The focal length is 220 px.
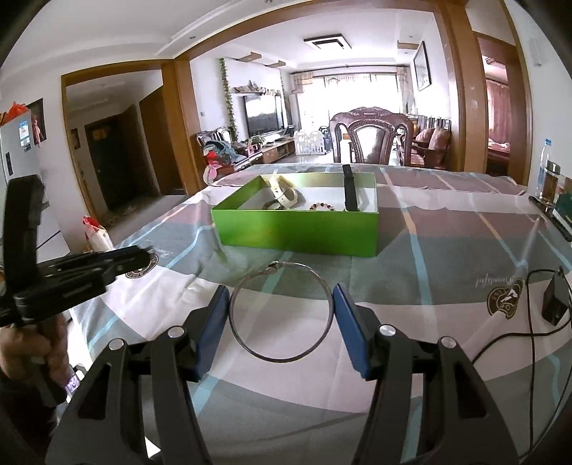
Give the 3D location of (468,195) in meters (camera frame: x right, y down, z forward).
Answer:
(0.500, -0.099, 0.431)

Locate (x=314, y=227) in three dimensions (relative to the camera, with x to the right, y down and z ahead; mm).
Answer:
(45, -7, 316)

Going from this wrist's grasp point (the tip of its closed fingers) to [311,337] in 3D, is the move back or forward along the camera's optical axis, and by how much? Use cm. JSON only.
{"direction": "forward", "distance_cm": 8.5}

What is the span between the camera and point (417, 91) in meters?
3.495

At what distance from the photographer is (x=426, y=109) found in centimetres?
299.3

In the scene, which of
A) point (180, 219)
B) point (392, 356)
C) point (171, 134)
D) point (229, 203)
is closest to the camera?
point (392, 356)

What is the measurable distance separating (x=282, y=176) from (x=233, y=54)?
431.1 cm

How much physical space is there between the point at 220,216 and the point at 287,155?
16.134 ft

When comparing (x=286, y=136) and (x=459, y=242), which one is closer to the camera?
(x=459, y=242)

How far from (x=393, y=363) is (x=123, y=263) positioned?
209 millimetres

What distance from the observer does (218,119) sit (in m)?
3.513

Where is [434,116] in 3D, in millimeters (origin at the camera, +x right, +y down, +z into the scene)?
(2450, -1879, 2557)

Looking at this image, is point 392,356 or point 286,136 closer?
point 392,356

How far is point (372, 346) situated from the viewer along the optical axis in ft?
0.224

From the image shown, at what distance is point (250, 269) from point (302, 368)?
17.9cm

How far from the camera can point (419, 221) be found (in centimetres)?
37.5

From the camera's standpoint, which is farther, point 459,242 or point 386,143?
point 386,143

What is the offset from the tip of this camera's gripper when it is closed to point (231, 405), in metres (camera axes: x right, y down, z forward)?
(-0.048, 0.122, 0.022)

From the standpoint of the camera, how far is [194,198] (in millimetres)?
691

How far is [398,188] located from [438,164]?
2296mm

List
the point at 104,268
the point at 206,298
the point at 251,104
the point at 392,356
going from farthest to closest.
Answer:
the point at 251,104 → the point at 206,298 → the point at 104,268 → the point at 392,356

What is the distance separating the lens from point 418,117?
11.076 ft

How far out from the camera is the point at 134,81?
2518 mm

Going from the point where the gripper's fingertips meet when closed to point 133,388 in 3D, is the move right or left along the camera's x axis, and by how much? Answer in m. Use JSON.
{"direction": "left", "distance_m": 0.052}

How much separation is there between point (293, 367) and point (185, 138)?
11.533 ft

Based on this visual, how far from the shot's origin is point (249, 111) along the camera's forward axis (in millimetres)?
4149

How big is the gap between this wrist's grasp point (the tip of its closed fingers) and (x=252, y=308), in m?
0.149
